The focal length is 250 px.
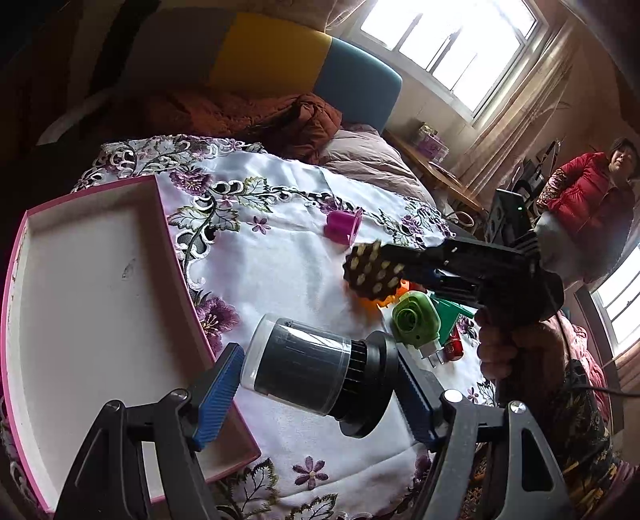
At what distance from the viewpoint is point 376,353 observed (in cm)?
10.2

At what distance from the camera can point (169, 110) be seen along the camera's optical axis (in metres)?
0.45

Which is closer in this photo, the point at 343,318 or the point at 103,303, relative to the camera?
the point at 103,303

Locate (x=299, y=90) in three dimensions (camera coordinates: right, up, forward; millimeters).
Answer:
(-57, 698, 712)

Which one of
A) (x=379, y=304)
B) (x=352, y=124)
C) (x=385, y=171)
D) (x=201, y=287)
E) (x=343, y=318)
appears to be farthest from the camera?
(x=352, y=124)

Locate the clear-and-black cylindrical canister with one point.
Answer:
(308, 366)

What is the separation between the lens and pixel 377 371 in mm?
96

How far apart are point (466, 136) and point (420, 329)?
1748mm

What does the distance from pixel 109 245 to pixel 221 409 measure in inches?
8.61

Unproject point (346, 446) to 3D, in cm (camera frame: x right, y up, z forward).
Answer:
(2.7, -14.2, 17.4)

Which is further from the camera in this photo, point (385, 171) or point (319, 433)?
point (385, 171)

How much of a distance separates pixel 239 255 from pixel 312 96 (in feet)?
2.37

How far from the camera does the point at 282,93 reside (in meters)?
0.70

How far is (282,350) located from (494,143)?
1.85m

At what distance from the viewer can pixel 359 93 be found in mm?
778

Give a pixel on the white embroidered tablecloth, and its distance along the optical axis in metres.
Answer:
(280, 256), 0.276 metres

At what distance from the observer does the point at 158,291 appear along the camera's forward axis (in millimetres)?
185

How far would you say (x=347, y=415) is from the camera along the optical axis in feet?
0.32

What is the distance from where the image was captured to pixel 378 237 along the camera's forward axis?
0.41m
